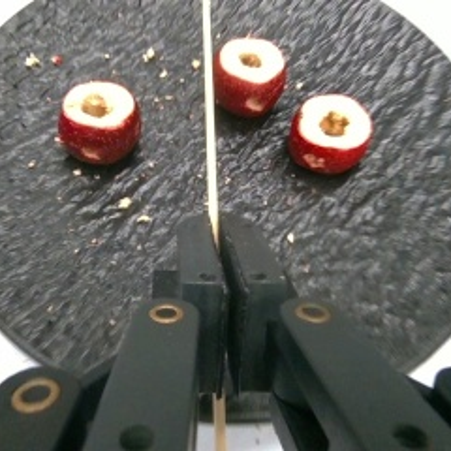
The horizontal direction the black plate at (x=393, y=224) must move in the image to reach the red-skinned fruit chunk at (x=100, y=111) is left.
Sliding the red-skinned fruit chunk over to the black plate at (x=393, y=224) would move it in the image in this vertical direction: down.
